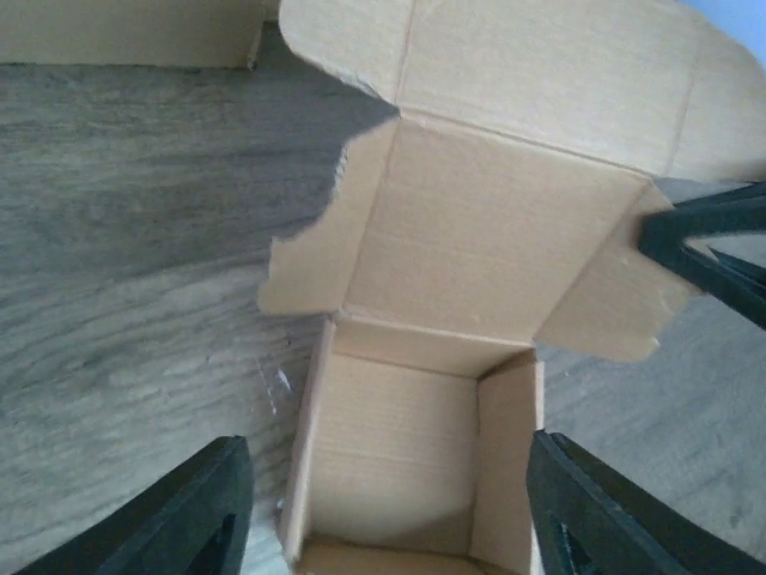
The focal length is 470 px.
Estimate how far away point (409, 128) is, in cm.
15.6
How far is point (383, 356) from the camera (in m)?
0.278
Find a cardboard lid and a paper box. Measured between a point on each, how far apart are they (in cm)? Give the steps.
Cardboard lid: at (485, 210), depth ≈ 18.1 cm
Paper box: at (472, 240), depth ≈ 19.1 cm
Offset across the image ≈ 1.1 cm
Depth offset = 19.1 - 18.1 = 1.0 cm
Straight-line distance = √(offset across the image² + depth offset²) = √(1.1² + 1.0²) = 1.5 cm
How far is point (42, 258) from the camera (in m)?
0.234
